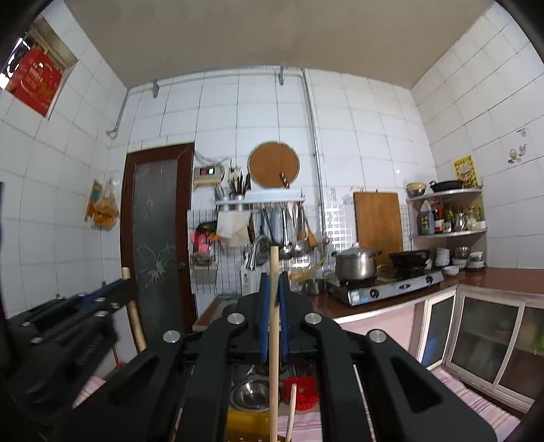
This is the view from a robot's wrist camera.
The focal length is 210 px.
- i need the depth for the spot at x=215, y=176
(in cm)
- In this image, the depth of the spot at x=215, y=176 is roughly 142.7 cm.
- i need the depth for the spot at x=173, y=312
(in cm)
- In this image, the depth of the spot at x=173, y=312 is roughly 136.8 cm.
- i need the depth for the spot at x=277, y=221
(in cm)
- In this image, the depth of the spot at x=277, y=221 is roughly 138.6 cm.
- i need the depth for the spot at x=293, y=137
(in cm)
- In this image, the depth of the spot at x=293, y=137 is roughly 152.8 cm.
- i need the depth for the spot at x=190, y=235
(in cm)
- In this image, the depth of the spot at x=190, y=235 is roughly 140.1 cm.
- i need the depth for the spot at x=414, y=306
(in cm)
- In this image, the depth of the spot at x=414, y=306 is roughly 93.9 cm.
